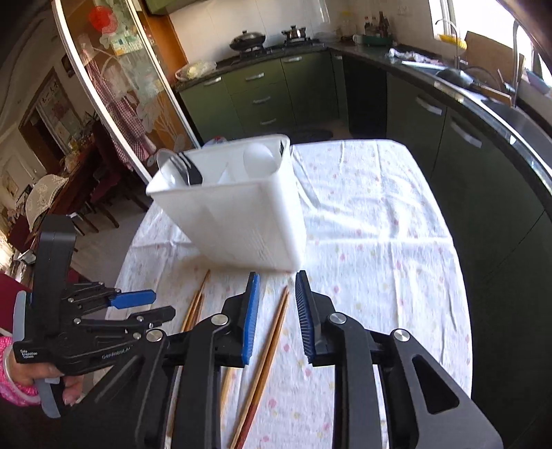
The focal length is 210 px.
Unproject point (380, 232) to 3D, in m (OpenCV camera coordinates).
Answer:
(0.150, 0.006, 0.275)

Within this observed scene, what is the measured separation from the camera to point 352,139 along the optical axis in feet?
5.099

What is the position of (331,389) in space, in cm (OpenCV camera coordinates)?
(6.2, 17.5, 17.7)

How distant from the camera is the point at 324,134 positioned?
5.675ft

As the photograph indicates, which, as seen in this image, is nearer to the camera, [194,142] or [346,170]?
[346,170]

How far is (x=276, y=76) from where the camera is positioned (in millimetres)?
1397

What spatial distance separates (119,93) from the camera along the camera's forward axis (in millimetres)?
786

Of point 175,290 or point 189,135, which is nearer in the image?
point 175,290

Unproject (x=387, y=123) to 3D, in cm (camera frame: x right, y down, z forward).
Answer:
(55.7, -51.0, 84.4)

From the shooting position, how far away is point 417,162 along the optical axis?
680 millimetres

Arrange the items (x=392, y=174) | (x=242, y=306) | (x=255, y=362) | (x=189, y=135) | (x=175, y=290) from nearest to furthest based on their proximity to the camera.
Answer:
(x=242, y=306)
(x=255, y=362)
(x=175, y=290)
(x=392, y=174)
(x=189, y=135)

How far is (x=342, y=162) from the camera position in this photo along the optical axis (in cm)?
38.4

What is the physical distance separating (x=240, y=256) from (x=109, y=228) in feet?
7.728

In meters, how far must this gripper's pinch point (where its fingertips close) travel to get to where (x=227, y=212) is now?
0.088

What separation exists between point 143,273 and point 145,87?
55.58 inches

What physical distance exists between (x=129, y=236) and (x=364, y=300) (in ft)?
6.542

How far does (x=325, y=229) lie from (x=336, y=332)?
23.8 cm

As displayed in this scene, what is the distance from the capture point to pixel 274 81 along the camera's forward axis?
1.431 m

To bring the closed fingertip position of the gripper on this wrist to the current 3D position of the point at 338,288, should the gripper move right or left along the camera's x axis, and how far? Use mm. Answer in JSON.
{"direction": "right", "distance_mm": 78}

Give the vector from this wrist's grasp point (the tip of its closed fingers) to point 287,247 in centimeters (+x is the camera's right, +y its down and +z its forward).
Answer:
(1.3, -1.6, 9.3)

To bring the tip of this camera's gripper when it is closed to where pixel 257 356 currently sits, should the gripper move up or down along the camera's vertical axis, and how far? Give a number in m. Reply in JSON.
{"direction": "down", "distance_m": 0.116}

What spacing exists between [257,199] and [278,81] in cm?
172.6

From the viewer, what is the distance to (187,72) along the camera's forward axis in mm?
1321

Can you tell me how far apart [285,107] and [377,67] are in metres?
1.067

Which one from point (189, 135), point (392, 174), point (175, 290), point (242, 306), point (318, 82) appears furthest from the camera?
point (189, 135)

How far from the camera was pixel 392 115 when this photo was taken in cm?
76.2

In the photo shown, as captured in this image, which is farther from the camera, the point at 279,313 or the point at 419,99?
the point at 419,99
